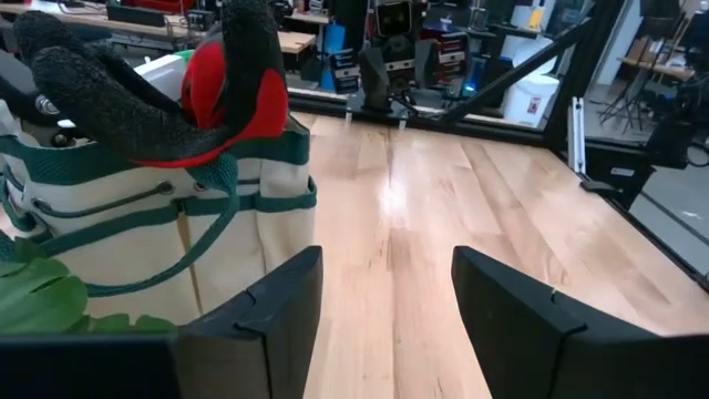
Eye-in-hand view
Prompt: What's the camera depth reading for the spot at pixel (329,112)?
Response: Roughly 28.6 inches

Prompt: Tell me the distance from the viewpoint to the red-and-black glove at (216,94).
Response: Roughly 7.6 inches

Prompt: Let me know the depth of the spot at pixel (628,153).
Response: Roughly 28.1 inches

